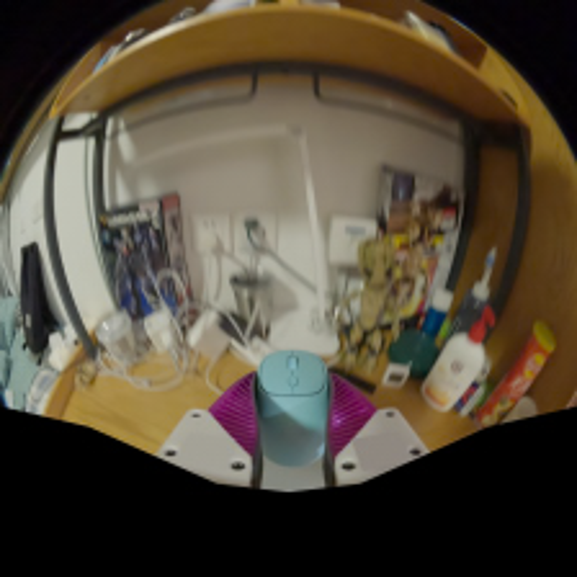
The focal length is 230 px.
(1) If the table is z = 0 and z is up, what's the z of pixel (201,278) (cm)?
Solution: 10.3 centimetres
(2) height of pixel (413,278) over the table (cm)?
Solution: 14.6 centimetres
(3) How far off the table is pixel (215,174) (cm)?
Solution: 33.6 centimetres
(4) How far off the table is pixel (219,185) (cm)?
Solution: 31.1 centimetres
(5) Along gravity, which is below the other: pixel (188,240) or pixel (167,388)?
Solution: pixel (167,388)
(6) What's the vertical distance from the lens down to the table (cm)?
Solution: 33.2 centimetres
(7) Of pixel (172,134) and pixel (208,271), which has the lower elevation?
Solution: pixel (208,271)
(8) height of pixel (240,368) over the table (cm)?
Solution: 0.0 centimetres
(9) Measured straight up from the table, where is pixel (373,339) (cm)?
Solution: 6.4 centimetres
